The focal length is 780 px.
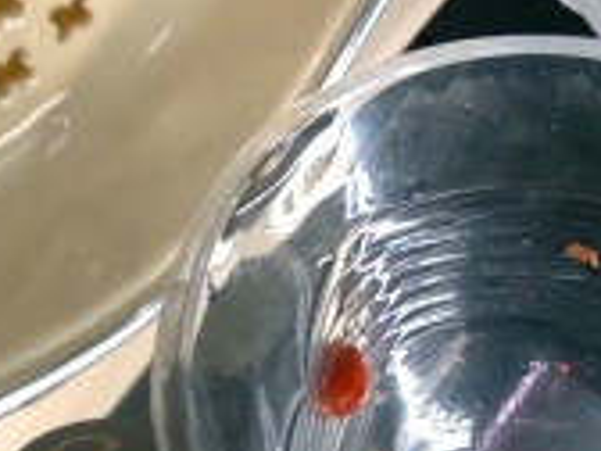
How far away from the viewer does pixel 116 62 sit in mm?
137

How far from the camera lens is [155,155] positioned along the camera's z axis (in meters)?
0.138

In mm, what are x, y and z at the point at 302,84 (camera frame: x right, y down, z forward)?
(1, -23, 132)

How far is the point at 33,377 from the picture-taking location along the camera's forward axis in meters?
0.115

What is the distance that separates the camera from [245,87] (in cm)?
13.9

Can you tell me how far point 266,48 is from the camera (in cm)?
13.7

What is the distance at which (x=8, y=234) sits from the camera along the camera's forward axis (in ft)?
0.421

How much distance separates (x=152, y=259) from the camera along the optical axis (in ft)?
0.432

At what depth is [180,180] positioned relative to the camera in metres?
0.137

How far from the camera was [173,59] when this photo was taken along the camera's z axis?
0.139 meters
